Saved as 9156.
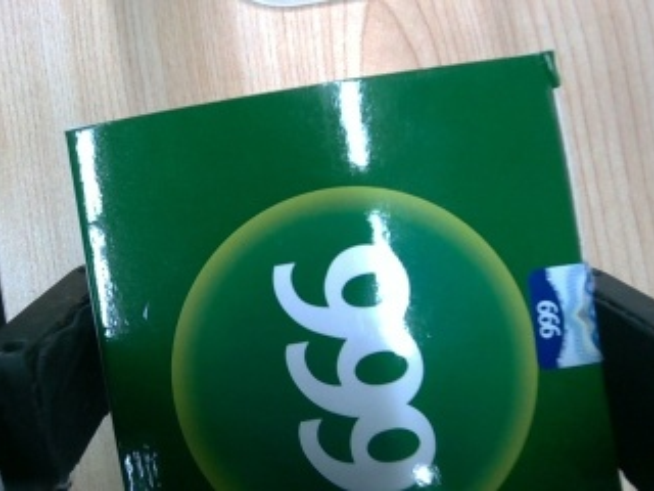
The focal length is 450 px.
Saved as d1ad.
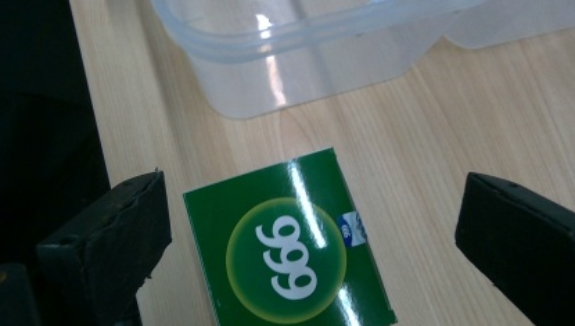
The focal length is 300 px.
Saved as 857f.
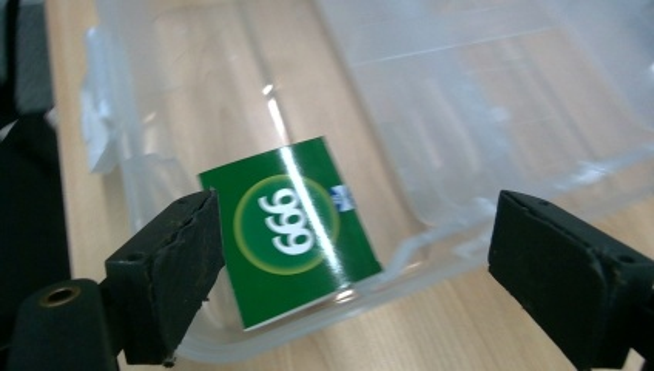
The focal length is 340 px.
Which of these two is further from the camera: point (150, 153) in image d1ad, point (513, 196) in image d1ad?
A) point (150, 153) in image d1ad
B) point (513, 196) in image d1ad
A
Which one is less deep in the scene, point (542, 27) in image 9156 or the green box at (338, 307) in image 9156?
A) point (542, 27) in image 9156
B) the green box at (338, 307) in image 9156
B
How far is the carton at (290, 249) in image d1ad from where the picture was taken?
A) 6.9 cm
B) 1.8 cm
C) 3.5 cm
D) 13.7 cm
D
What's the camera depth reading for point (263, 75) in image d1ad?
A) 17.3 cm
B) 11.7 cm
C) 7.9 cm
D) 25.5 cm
A
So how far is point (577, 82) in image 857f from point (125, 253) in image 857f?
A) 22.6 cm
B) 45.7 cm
B
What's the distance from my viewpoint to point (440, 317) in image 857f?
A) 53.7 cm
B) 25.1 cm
B
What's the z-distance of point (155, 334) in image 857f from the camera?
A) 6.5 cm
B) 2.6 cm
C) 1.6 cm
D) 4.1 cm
A
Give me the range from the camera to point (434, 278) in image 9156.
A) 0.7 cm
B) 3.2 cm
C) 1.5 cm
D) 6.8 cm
D
